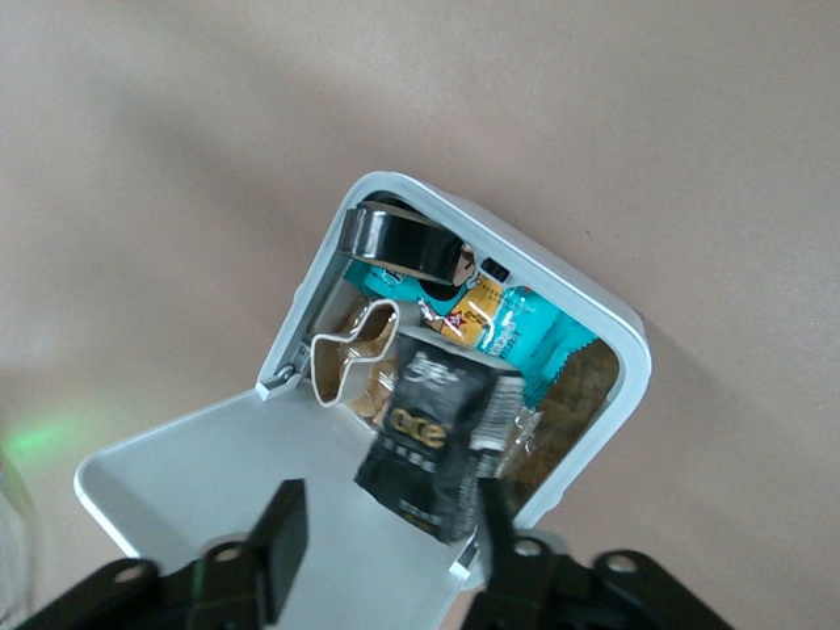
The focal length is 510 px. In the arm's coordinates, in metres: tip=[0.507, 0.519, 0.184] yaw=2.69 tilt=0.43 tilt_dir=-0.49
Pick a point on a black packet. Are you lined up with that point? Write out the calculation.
Black packet: pixel (456, 400)
Where the gripper would land: (434, 461)
Error right in the image ≈ 0.010 m
Error up in the image ≈ 0.026 m
Image right, in the arm's axes = (cos(yaw), sin(yaw)) = (cos(2.69), sin(2.69)) = (-0.900, 0.436)
Image up, in the arm's axes = (-sin(yaw), cos(yaw)) = (-0.436, -0.900)
Move = error right × image right + error up × image up = 0.010 × (-0.900, 0.436) + 0.026 × (-0.436, -0.900) = (-0.020, -0.019) m
Target = tip + move = (0.507, 0.519) + (-0.020, -0.019) = (0.487, 0.500) m
Distance to move = √((-0.020)² + (-0.019)²) = 0.028 m
Lined up (within 0.02 m)? 0.028 ≥ 0.02, so no
